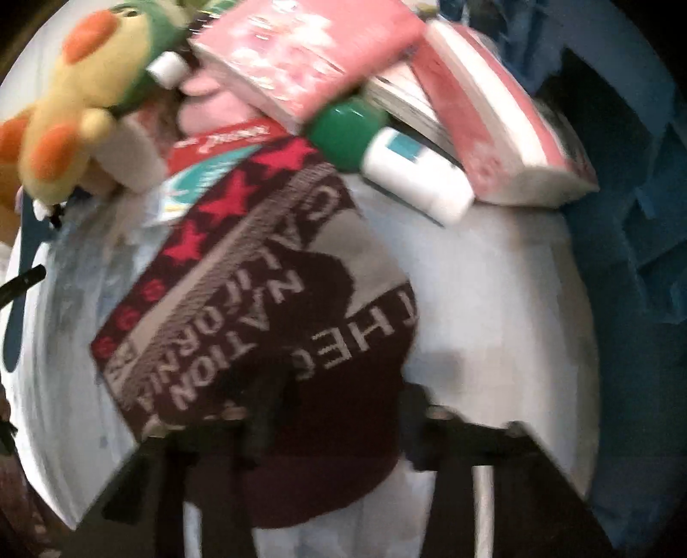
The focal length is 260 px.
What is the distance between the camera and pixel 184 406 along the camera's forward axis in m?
0.103

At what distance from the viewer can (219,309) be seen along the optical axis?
4.38 inches

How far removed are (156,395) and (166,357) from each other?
0.074 feet

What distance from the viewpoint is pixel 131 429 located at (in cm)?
10.6

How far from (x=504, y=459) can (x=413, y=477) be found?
4.8 centimetres

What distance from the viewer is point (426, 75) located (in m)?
0.130

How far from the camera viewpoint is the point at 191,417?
4.05 inches

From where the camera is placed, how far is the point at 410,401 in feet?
0.285

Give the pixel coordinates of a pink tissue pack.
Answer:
[308, 52]

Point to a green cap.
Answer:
(343,133)

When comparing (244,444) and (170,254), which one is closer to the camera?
(244,444)

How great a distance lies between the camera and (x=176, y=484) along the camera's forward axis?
47 millimetres

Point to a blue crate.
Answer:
(635, 258)

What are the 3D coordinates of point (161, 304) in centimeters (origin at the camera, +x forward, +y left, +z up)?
(11.5, 9.1, -0.6)

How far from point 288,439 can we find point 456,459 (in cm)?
7.1

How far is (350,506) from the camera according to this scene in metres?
0.087

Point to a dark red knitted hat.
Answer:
[266,309]

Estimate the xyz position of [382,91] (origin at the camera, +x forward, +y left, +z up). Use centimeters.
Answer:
(13.7, -2.9, 13.3)

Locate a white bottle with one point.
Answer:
[416,175]

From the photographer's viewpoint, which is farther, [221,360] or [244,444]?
[221,360]

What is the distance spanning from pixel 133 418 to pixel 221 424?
9.3 centimetres
